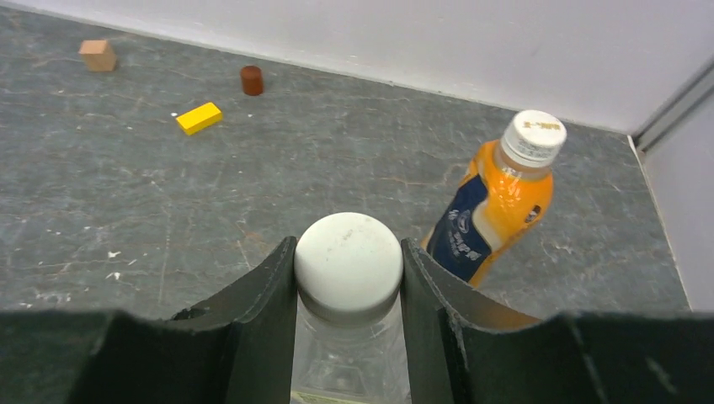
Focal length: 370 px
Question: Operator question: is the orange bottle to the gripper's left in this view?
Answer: nope

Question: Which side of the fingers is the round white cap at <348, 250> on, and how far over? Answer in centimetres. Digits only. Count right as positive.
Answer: -0.1

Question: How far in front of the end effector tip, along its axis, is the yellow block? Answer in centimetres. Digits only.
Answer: 29.1

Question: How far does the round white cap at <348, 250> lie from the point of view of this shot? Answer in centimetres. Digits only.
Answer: 12.8

